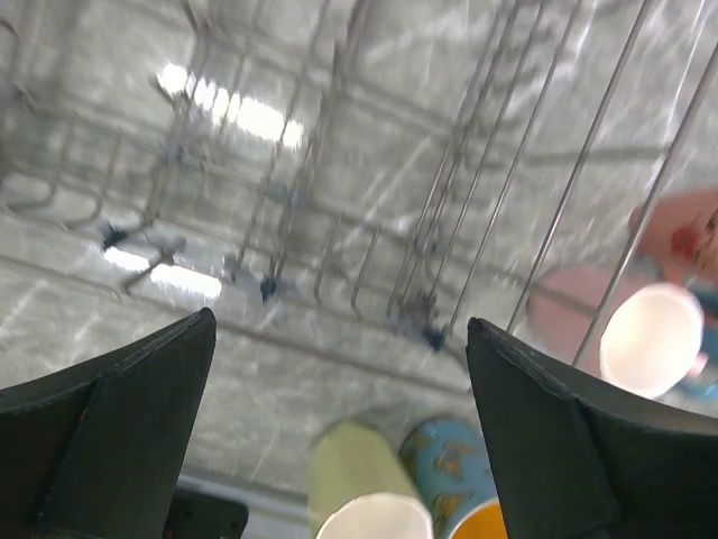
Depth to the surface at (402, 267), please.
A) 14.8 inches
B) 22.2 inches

A) 14.8 inches

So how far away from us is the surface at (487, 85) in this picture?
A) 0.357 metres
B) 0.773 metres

A) 0.357 metres

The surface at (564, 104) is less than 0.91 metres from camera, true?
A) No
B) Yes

B) Yes

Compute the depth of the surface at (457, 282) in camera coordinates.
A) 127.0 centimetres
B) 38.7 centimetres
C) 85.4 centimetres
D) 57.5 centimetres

B) 38.7 centimetres

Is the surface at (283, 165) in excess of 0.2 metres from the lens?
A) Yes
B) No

A) Yes

